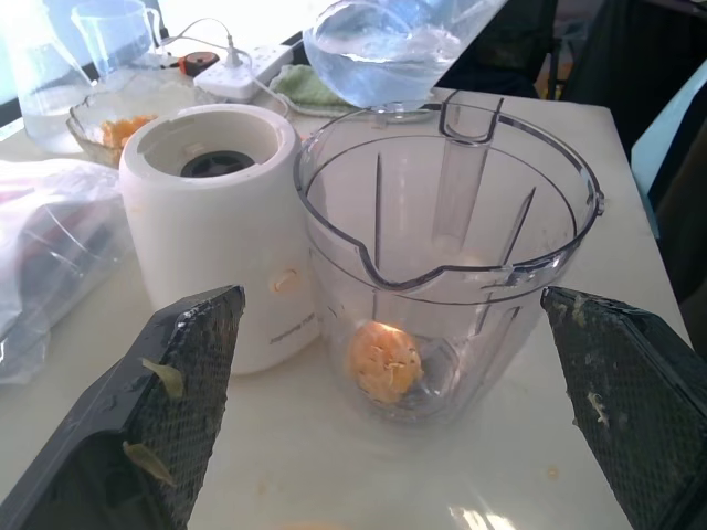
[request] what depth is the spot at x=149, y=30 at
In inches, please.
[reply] approximately 24.4 inches
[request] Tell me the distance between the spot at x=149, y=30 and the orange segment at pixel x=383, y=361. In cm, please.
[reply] approximately 62.7 centimeters
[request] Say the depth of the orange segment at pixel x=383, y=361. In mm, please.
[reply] approximately 243 millimeters
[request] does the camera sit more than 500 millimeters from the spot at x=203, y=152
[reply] nope
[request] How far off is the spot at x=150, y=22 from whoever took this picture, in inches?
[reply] approximately 24.7 inches
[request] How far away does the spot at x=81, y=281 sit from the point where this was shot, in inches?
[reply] approximately 13.1 inches
